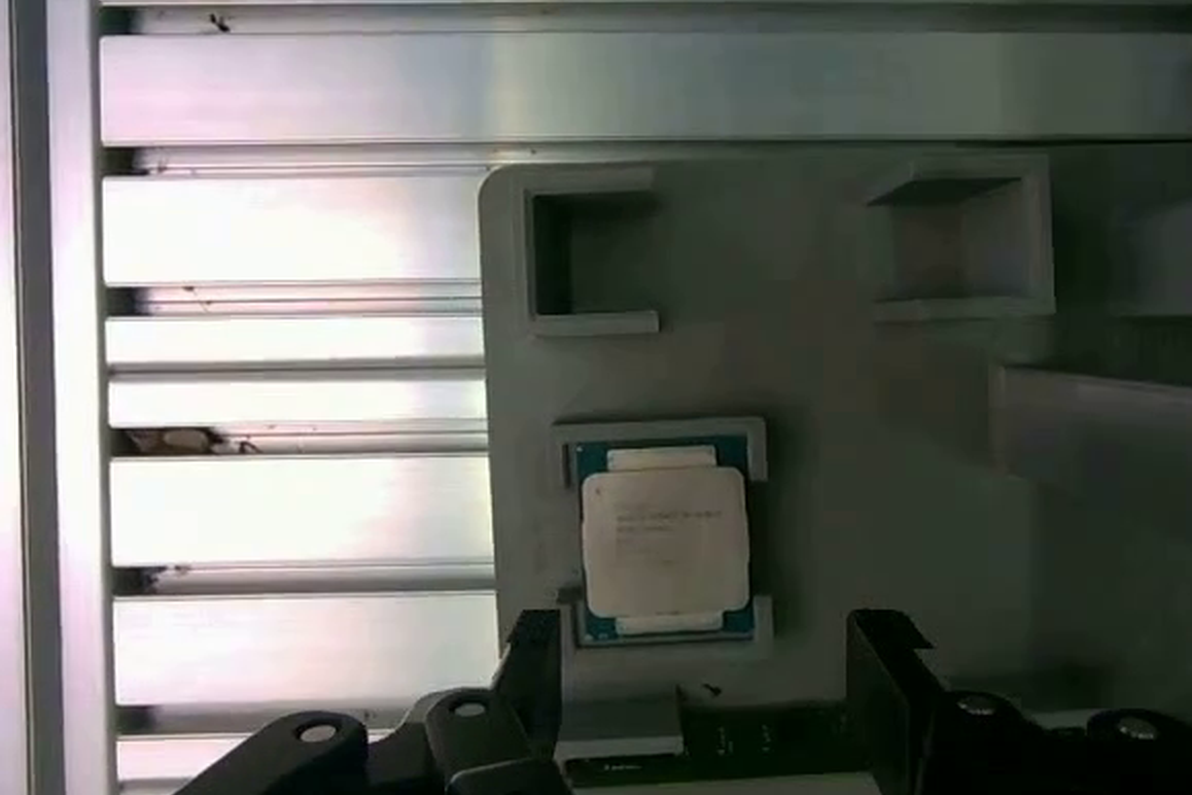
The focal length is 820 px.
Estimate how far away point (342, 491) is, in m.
0.23
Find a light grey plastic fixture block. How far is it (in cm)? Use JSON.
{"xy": [968, 219], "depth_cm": 22.2}
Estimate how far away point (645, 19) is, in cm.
23.3
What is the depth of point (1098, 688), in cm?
23.2
